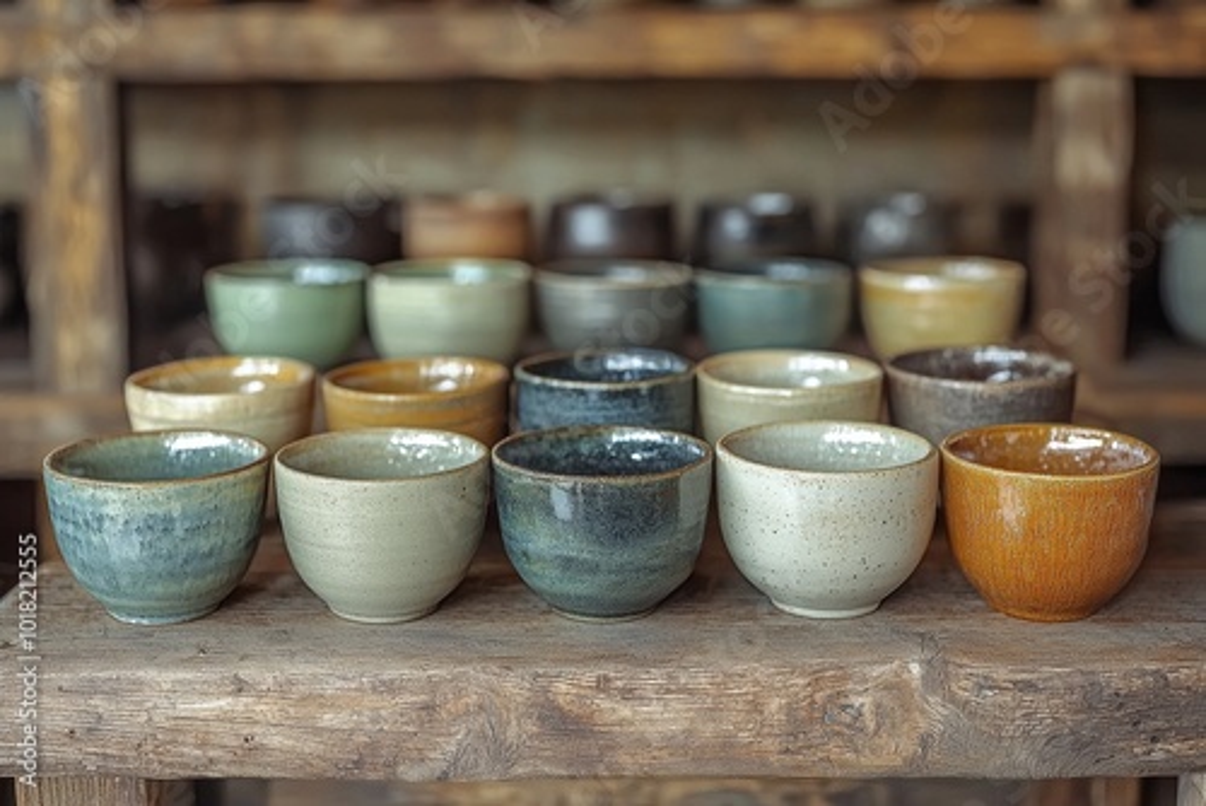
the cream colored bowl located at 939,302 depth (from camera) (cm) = 124
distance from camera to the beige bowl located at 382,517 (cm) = 92
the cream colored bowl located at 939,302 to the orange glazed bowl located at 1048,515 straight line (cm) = 34
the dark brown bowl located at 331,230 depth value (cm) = 145
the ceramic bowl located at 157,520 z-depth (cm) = 92
